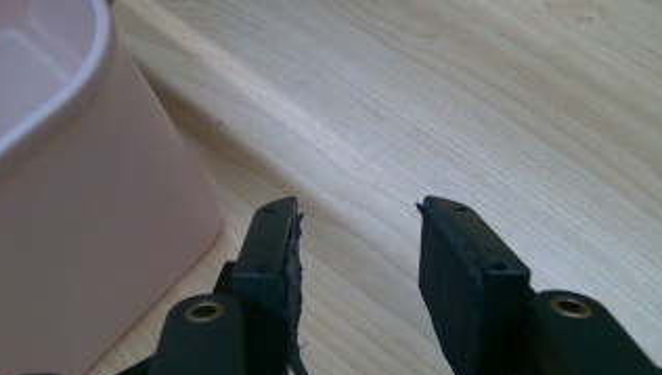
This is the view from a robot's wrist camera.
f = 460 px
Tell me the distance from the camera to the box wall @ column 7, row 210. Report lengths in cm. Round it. about 11 centimeters
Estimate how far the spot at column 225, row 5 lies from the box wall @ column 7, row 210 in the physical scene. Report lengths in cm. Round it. about 21 centimeters
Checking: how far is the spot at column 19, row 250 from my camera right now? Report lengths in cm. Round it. about 12 centimeters
